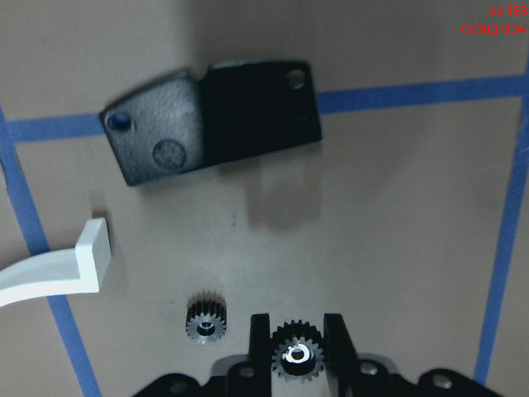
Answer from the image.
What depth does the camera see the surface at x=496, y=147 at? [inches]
7.1
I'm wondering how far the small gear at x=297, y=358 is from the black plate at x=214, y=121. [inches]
4.0
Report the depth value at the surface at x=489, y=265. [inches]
8.2
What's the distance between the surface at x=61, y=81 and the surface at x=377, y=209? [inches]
5.9
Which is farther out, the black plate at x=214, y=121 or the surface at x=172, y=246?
surface at x=172, y=246
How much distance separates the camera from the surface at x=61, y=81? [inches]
6.0
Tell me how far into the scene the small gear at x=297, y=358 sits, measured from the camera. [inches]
6.1
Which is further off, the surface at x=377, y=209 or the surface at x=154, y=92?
surface at x=377, y=209
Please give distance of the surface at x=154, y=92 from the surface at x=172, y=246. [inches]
3.0
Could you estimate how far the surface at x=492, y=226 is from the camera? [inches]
7.8
